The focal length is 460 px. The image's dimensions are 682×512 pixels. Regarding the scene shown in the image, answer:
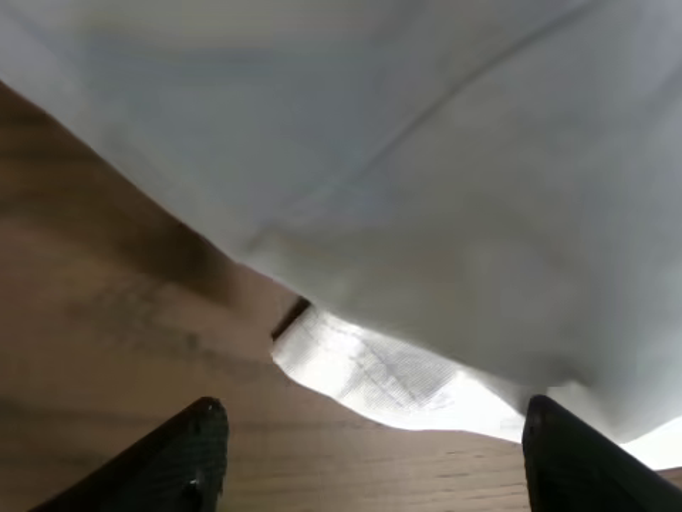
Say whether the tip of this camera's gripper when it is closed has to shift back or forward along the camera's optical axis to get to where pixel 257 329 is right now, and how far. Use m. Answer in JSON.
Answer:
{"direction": "forward", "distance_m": 0.026}

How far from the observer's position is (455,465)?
0.467ft

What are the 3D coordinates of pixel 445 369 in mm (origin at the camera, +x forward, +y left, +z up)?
(123, -28, -30)

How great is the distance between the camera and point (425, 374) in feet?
0.405

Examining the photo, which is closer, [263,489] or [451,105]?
[451,105]

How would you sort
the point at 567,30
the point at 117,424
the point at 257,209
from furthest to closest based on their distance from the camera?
1. the point at 117,424
2. the point at 257,209
3. the point at 567,30

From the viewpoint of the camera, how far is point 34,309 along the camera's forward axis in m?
0.120

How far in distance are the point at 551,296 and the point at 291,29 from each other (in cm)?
8.6

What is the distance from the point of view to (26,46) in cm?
9.2

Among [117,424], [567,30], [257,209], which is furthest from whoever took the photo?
[117,424]

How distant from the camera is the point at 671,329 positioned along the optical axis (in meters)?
0.115

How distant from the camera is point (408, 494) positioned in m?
0.149

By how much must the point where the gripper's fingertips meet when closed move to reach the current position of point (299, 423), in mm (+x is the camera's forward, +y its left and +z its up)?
(41, 17, -15)

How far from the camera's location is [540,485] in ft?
0.271

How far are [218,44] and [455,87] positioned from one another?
4.7 centimetres

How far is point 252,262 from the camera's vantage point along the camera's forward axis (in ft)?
0.368

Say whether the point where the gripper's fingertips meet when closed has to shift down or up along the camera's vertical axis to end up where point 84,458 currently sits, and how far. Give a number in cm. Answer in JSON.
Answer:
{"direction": "down", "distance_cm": 2.8}

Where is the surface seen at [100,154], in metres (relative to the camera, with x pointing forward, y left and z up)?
(0.101, 0.051, 0.022)

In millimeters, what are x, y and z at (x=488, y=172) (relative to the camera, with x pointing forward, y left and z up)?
(102, -33, 19)

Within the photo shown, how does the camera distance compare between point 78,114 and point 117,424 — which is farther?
point 117,424

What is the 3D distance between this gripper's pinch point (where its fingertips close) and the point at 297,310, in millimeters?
34

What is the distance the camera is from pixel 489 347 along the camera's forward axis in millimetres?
119

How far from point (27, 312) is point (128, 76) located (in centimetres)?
6.7

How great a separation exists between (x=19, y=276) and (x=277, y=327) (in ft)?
0.208

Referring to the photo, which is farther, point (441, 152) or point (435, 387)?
point (435, 387)

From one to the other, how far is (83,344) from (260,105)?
80 millimetres

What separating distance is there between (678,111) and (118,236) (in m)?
0.127
